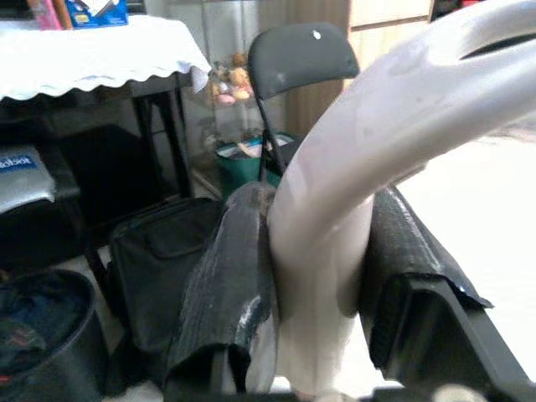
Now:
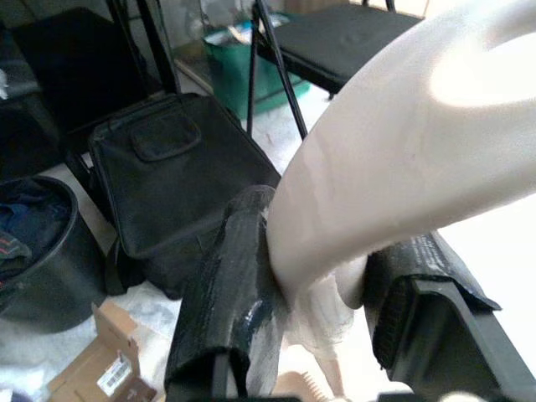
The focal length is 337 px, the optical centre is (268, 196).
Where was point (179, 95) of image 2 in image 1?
[193, 199]
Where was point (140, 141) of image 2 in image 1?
[156, 240]
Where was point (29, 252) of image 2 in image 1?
[44, 345]
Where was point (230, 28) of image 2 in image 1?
[239, 143]
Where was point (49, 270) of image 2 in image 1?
[58, 366]
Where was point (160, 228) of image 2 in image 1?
[171, 322]
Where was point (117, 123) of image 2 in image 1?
[137, 222]
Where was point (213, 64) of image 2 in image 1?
[224, 173]
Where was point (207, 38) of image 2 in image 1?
[219, 152]
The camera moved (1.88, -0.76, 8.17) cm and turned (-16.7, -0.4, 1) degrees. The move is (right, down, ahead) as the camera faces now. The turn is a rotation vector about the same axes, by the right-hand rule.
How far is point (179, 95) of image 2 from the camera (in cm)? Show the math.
Match in image 1: (193, 199)
Lens distortion: small
Corrected for the turn = (193, 199) rotated by (16.7, 0.4, -1) degrees = (192, 100)
Shift in x = 192 − 179 = 13 px
Pixels from centre = 192 − 268 = -76 px
Depth = (focal length × move right − pixels from centre × move ahead) / shift = (337 × 1.88 − (-76) × 8.17) / 13 = (633.56 − (-620.92)) / 13 = 1254.48 / 13 = 96.5 cm
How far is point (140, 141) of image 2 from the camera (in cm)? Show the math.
Match in image 1: (156, 240)
Lens distortion: small
Corrected for the turn = (156, 240) rotated by (16.7, 0.4, -1) degrees = (158, 143)
Shift in x = 158 − 140 = 18 px
Pixels from centre = 158 − 268 = -110 px
Depth = (focal length × move right − pixels from centre × move ahead) / shift = (337 × 1.88 − (-110) × 8.17) / 18 = (633.56 − (-898.7)) / 18 = 1532.26 / 18 = 85.1 cm
